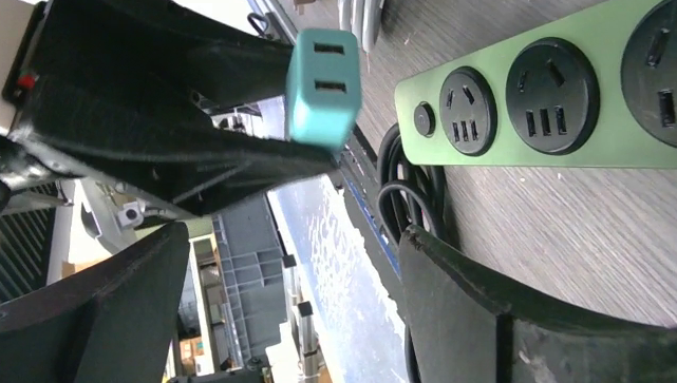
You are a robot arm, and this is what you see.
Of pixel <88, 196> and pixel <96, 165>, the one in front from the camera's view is pixel <96, 165>.
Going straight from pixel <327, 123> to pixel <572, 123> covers 8.4 cm.
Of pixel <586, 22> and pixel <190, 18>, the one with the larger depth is pixel <190, 18>.
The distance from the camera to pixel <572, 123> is 13.8 cm.
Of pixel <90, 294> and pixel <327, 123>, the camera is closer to pixel <90, 294>.
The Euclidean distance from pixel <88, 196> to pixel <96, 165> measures 55.5 cm.
